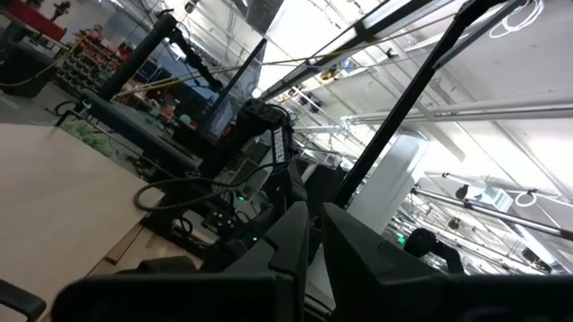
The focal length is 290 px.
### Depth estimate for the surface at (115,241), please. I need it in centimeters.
The depth is 27.1 centimeters.

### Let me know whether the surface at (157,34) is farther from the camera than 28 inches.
Yes.

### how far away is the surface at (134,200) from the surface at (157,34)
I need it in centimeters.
Looks like 91.0 centimeters.

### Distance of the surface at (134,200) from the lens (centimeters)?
Maybe 38.3 centimeters.

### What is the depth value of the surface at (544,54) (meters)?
Depth: 2.248 meters.

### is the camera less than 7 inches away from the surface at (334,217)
Yes.

